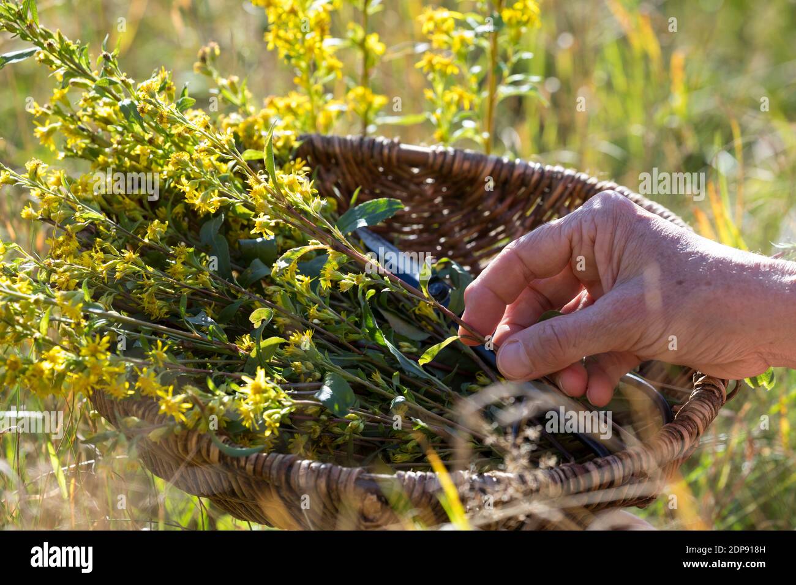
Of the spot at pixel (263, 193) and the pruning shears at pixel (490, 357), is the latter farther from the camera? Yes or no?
Yes

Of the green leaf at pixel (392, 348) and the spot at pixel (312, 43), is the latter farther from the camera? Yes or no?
Yes

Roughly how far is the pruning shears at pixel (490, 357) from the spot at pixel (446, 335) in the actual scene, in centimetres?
About 2.4 centimetres.

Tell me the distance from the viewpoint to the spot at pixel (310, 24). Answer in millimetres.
The camera is 621 millimetres from the spot at pixel (310, 24).

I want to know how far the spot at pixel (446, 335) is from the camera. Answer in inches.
21.3 inches from the camera.

